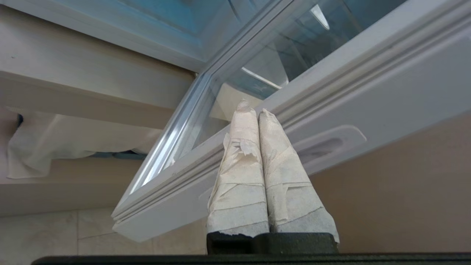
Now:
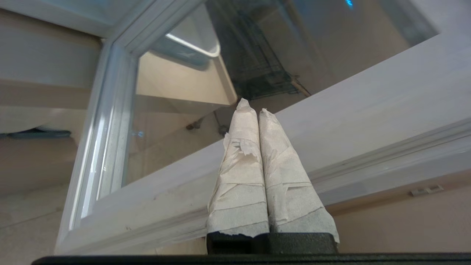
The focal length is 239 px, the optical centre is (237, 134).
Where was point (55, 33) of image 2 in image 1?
[166, 69]
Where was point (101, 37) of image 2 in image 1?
[195, 72]
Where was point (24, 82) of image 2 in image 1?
[144, 103]
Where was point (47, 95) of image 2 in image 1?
[154, 115]
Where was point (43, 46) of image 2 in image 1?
[157, 78]
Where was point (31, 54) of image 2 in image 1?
[149, 83]
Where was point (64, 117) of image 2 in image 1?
[154, 141]
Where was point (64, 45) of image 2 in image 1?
[170, 77]
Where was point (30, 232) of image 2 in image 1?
[111, 244]
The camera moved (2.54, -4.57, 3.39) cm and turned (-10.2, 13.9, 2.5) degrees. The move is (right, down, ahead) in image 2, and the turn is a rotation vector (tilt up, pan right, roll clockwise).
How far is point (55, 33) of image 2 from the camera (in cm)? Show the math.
Same point in image 1: (166, 69)
Lens distortion: small
Corrected for the turn = (166, 69) rotated by (10.2, -13.9, -2.5) degrees = (84, 14)
Parallax in x = 84 − 55 = 29 px
Pixels from centre = 84 − 237 = -153 px
Depth = (focal length × move right − pixels from centre × move ahead) / parallax = (239 × 2.54 − (-153) × 3.39) / 29 = (607.06 − (-518.67)) / 29 = 1125.73 / 29 = 38.8 cm
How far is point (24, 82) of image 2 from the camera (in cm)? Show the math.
Same point in image 1: (144, 103)
Lens distortion: small
Corrected for the turn = (144, 103) rotated by (10.2, -13.9, -2.5) degrees = (60, 56)
Parallax in x = 60 − 24 = 36 px
Pixels from centre = 60 − 237 = -177 px
Depth = (focal length × move right − pixels from centre × move ahead) / parallax = (239 × 2.54 − (-177) × 3.39) / 36 = (607.06 − (-600.03)) / 36 = 1207.09 / 36 = 33.5 cm
